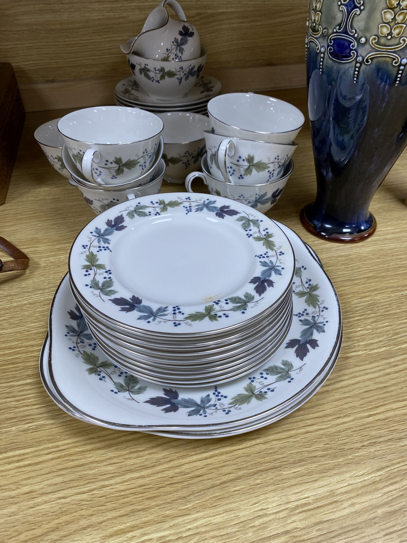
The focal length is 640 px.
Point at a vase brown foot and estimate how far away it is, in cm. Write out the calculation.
Pixel: (336, 235)
Edges: (301, 222), (369, 237)
Size in the image = sqrt((369 - 301)^2 + (237 - 222)^2) = 70 px
Real size ≈ 8.1 cm
Depth = focal length * real size / size in the image = 640 * 8.1 / 70 = 74.1 cm
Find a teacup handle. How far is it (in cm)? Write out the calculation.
Pixel: (222, 156)
Edges: (225, 181), (226, 138)
Size in the image = sqrt((226 - 225)^2 + (181 - 138)^2) = 43 px
Real size ≈ 4.7 cm
Depth = focal length * real size / size in the image = 640 * 4.7 / 43 = 70.0 cm
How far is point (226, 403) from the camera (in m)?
0.55
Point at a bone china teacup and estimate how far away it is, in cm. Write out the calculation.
Pixel: (242, 191)
Edges: (185, 181), (281, 193)
Size in the image = sqrt((281 - 185)^2 + (193 - 181)^2) = 97 px
Real size ≈ 11.1 cm
Depth = focal length * real size / size in the image = 640 * 11.1 / 97 = 73.2 cm
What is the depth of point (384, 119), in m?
0.64
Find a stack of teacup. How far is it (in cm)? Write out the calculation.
Pixel: (249, 148)
Edges: (236, 199), (262, 95)
Size in the image = sqrt((262 - 236)^2 + (199 - 95)^2) = 107 px
Real size ≈ 12.1 cm
Depth = focal length * real size / size in the image = 640 * 12.1 / 107 = 72.4 cm
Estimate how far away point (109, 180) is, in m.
0.70
